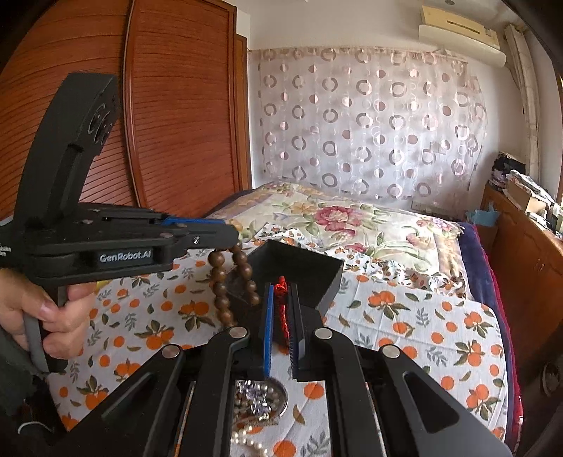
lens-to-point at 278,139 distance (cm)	213.0
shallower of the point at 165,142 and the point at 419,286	point at 419,286
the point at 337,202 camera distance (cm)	133.9
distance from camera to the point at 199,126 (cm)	100.5
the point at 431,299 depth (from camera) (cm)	27.8
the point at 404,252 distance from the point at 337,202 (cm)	60.4
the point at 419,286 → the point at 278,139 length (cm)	198.7
